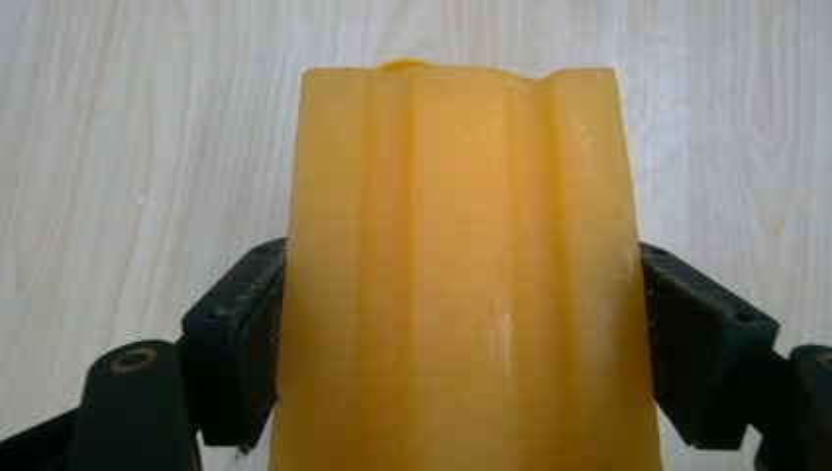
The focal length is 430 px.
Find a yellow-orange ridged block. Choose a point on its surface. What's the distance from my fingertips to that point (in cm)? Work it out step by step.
Where the fingertips would meet: at (452, 264), depth ~ 11.4 cm
Yellow-orange ridged block: at (464, 360), depth ~ 7.4 cm
Ahead = object depth - fingertip depth = 7.4 - 11.4 = -4.0 cm
Right of the fingertips ~ -0.1 cm
Down from the fingertips ~ 1.4 cm
Total distance = sqrt(ahead**2 + right**2 + down**2) = sqrt((-4.0)**2 + (-0.1)**2 + 1.4**2) = 4.2 cm
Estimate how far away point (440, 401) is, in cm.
7.3
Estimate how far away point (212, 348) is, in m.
0.065
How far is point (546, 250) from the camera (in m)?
0.078
